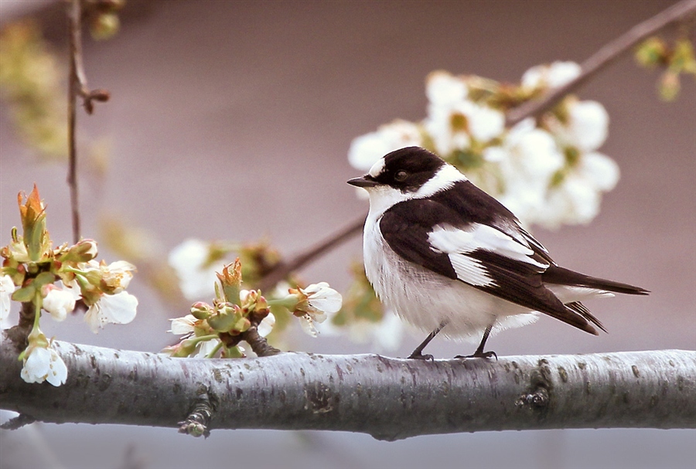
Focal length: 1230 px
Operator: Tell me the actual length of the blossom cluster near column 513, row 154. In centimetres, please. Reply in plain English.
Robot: Measured end to end, the blossom cluster near column 513, row 154 is approximately 13.0 cm.
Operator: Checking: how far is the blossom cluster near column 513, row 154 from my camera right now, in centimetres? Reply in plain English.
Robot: From where the picture was taken, the blossom cluster near column 513, row 154 is about 58.9 cm away.
